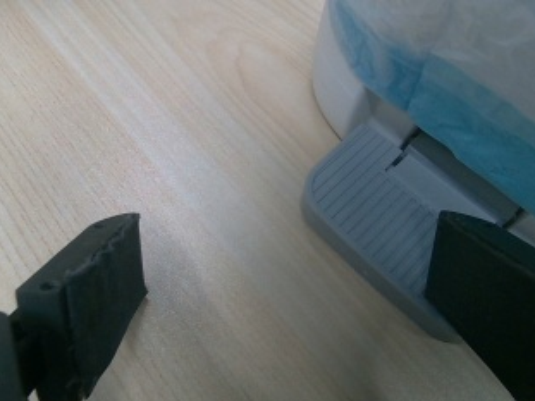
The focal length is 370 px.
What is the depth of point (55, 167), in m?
0.119
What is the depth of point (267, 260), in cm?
11.2
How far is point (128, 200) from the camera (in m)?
0.116
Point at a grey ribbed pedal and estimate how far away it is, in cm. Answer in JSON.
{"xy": [365, 214], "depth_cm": 10.9}
